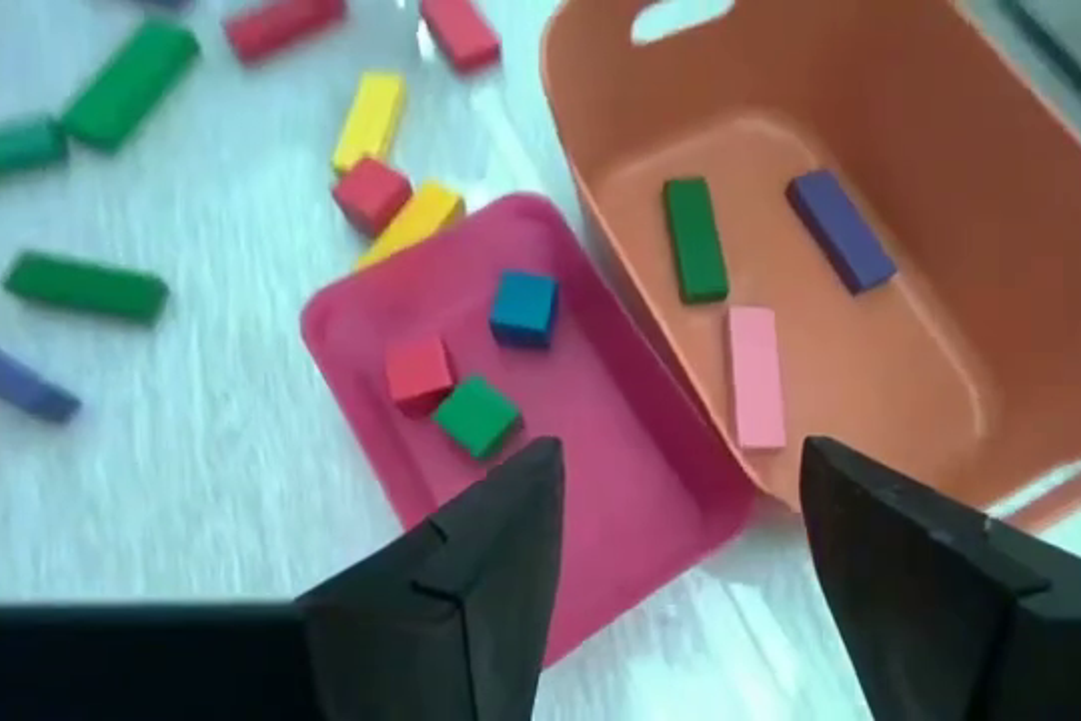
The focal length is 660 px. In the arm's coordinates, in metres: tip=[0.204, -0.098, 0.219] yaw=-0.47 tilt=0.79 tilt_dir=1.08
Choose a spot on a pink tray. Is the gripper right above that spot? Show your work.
Pink tray: at (615, 471)
Spot straight below the gripper: (630, 591)
Offset right in the picture ≈ -0.006 m
Offset up in the picture ≈ 0.061 m
Picture right, in the arm's axes = (cos(yaw), sin(yaw)) = (cos(-0.47), sin(-0.47)) = (0.892, -0.453)
Picture up, in the arm's axes = (-sin(yaw), cos(yaw)) = (0.453, 0.892)
Move = offset right * picture right + offset up * picture up = -0.006 * (0.892, -0.453) + 0.061 * (0.453, 0.892) = (0.022, 0.057) m
New position = tip + move = (0.204, -0.098) + (0.022, 0.057) = (0.226, -0.041) m
Length of the move = sqrt(0.022^2 + 0.057^2) = 0.061 m
Lined up (within 0.02 m)? 0.061 >= 0.02, so no
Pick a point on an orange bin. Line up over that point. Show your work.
Orange bin: at (635, 221)
Spot straight below the gripper: (630, 591)
Offset right in the picture ≈ 0.006 m
Offset up in the picture ≈ 0.205 m
Picture right, in the arm's axes = (cos(yaw), sin(yaw)) = (cos(-0.47), sin(-0.47)) = (0.892, -0.453)
Picture up, in the arm's axes = (-sin(yaw), cos(yaw)) = (0.453, 0.892)
Move = offset right * picture right + offset up * picture up = 0.006 * (0.892, -0.453) + 0.205 * (0.453, 0.892) = (0.098, 0.180) m
New position = tip + move = (0.204, -0.098) + (0.098, 0.180) = (0.302, 0.082) m
Length of the move = sqrt(0.098^2 + 0.180^2) = 0.205 m
Lined up already (within 0.02 m)? 0.205 >= 0.02, so no
